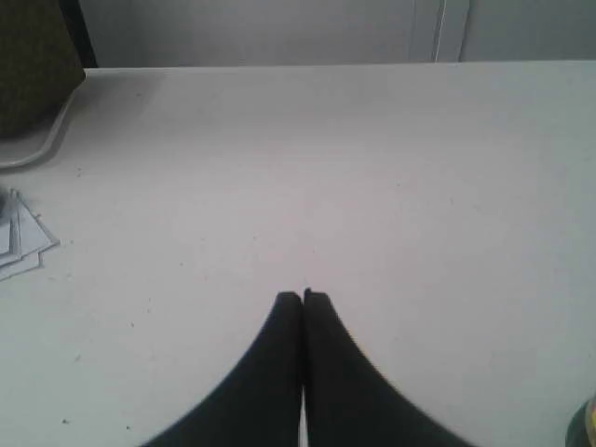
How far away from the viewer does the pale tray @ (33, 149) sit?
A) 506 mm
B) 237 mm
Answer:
A)
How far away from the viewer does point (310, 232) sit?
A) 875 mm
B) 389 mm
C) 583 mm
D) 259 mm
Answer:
B)
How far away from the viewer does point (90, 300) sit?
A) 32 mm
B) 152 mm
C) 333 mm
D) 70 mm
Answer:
C)
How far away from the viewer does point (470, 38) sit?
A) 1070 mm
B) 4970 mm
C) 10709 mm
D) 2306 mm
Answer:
A)
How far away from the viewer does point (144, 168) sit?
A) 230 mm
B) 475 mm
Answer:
B)
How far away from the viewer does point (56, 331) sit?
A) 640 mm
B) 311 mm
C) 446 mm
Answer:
B)
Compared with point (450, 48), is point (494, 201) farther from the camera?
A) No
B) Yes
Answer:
A)
